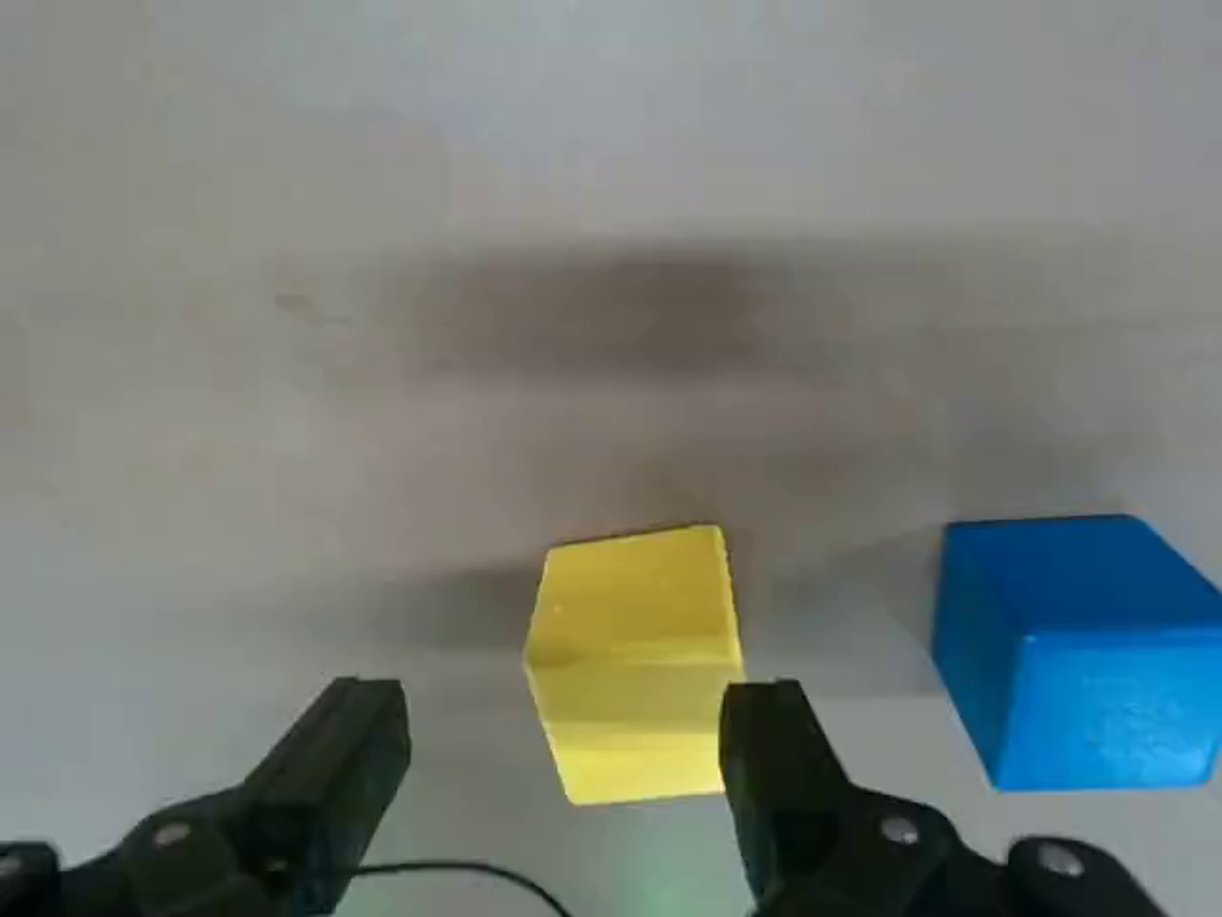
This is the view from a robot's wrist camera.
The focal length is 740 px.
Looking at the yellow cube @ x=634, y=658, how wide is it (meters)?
It's about 0.048 m across.
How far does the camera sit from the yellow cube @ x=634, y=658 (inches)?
I'd estimate 6.4 in.
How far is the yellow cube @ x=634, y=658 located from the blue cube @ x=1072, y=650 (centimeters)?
It comes to 9.4 cm.
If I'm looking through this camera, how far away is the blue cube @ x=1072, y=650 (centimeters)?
Estimated at 15.8 cm.
